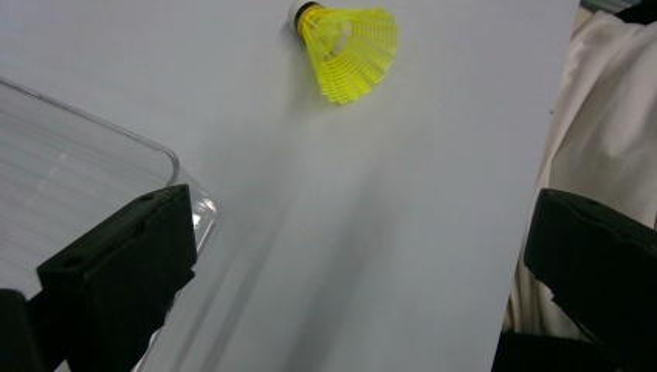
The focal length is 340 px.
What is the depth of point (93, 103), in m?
0.236
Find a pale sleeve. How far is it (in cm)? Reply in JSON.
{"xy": [605, 140], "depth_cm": 23.5}
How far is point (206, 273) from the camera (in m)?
0.205
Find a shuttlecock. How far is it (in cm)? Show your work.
Pixel: (349, 50)
Opposite edges: (309, 58), (394, 21)
Span in the image = sqrt((394 - 309)^2 + (58 - 21)^2) = 93 px
Actual span ≈ 6.1 cm
Distance from the camera = focal length * actual span / span in the image = 340 * 6.1 / 93 = 22.3 cm
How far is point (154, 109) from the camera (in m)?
0.236
